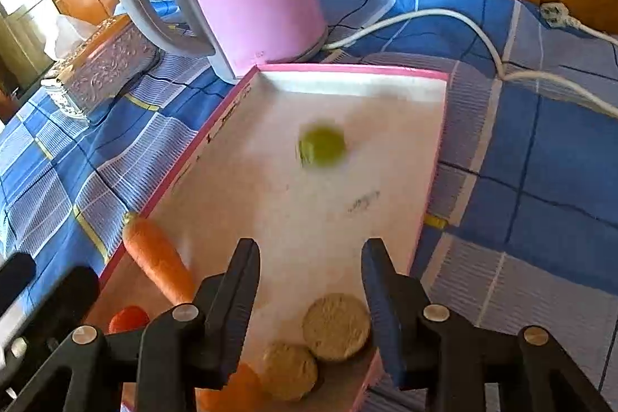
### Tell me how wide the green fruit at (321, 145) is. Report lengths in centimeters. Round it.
3 centimeters.

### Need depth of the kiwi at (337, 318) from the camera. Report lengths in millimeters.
148 millimeters.

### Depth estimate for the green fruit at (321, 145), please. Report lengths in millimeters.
243 millimeters.

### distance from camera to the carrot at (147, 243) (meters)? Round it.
0.20 meters.

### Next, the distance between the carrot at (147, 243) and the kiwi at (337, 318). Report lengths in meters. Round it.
0.13 meters.

